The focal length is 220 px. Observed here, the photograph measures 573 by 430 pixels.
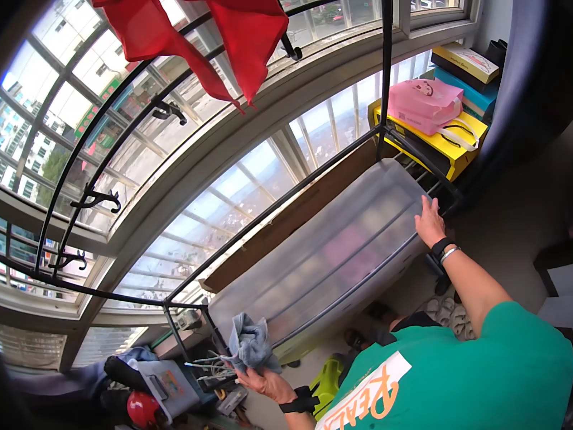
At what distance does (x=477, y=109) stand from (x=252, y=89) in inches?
30.28

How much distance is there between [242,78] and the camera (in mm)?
213

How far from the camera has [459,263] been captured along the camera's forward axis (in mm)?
327

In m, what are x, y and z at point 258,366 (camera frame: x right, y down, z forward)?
(-0.066, 0.304, 0.368)

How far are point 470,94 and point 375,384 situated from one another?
33.23 inches

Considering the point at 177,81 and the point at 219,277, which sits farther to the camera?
the point at 219,277

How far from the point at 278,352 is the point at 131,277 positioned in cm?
57.7

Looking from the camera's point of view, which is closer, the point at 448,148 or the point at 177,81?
the point at 177,81

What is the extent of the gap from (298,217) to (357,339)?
0.822 meters

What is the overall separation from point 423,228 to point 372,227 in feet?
0.771

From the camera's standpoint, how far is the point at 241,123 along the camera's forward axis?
0.408 metres

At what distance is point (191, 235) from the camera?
5.317ft

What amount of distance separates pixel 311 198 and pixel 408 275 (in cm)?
62.1

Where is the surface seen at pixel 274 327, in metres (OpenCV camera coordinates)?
(-0.043, 0.346, 0.622)

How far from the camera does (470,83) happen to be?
44.5 cm

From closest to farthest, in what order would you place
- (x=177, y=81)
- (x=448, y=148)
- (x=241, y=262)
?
1. (x=177, y=81)
2. (x=448, y=148)
3. (x=241, y=262)

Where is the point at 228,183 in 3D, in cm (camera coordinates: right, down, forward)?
(-46.0, -25.1, 168.7)

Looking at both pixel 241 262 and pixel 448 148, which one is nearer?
pixel 448 148

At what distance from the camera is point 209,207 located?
187.0cm

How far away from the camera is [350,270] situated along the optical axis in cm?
62.6

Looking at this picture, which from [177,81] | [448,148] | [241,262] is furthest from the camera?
[241,262]

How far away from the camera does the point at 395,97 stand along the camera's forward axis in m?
0.555

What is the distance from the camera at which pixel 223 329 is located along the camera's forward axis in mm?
599
